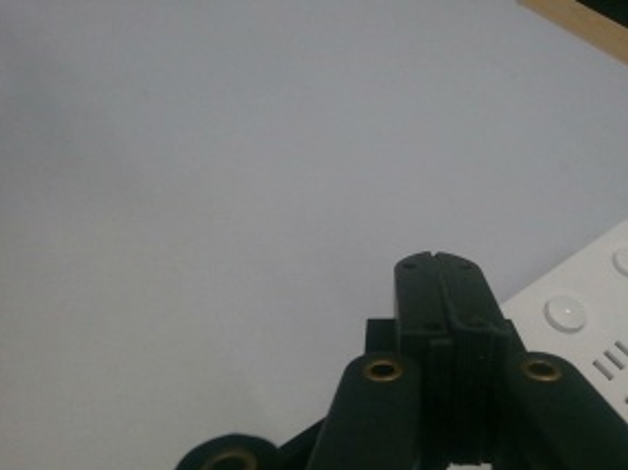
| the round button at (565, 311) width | 0.6 inches |
